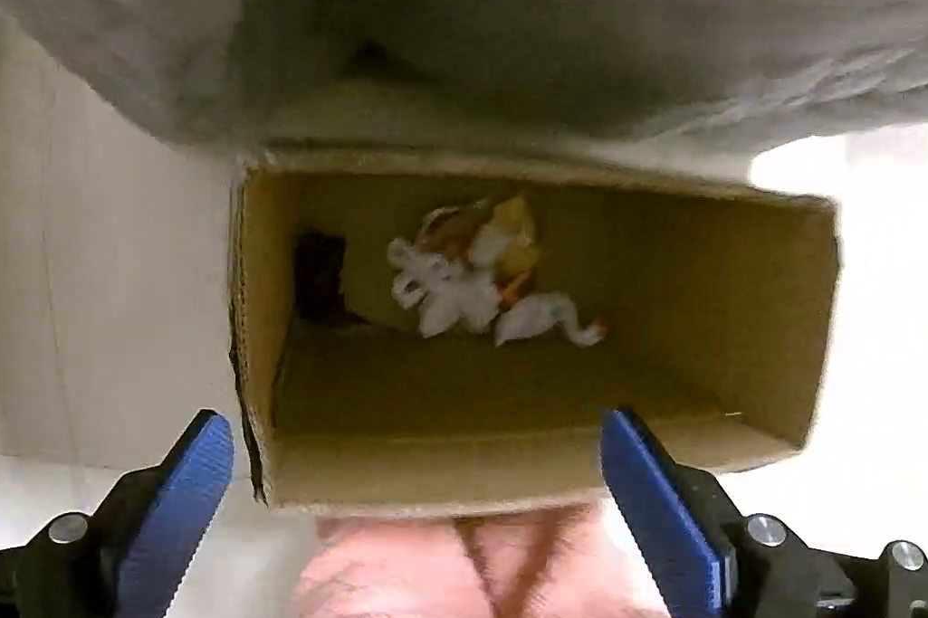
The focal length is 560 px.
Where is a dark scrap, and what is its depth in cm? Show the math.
Location: (321, 268)
Edge pixels: (308, 229), (333, 327)
Apparent size = √((333 - 308)² + (327 - 229)²) = 101 px
Physical size ≈ 10.7 cm
Distance from the camera = focal length · physical size / apparent size = 560 · 10.7 / 101 = 59.3 cm
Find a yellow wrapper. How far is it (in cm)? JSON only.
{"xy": [520, 225], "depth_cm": 58.5}
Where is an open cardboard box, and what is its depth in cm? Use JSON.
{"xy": [733, 304], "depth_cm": 41.9}
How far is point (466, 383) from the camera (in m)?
0.48
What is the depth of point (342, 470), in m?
0.31
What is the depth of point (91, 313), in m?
0.56
